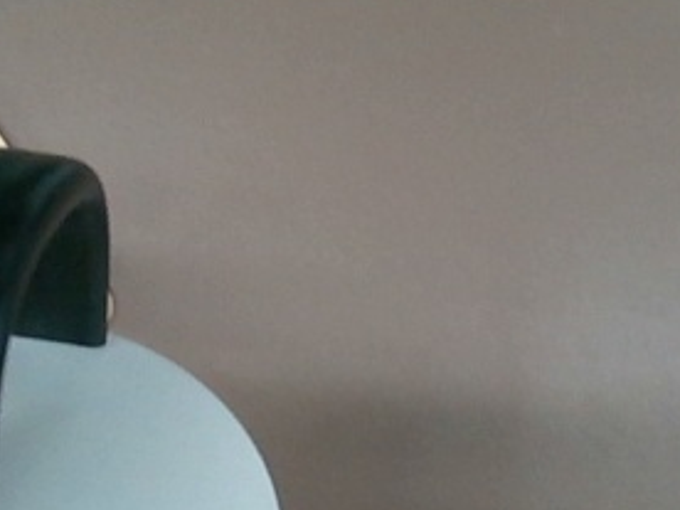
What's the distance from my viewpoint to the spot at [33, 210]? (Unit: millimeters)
113
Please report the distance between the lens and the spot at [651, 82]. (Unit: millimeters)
506
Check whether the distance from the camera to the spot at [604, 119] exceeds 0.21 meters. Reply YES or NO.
YES
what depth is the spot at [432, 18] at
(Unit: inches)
19.1
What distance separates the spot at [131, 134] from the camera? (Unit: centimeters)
44.8
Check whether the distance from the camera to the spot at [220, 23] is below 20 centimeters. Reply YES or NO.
NO
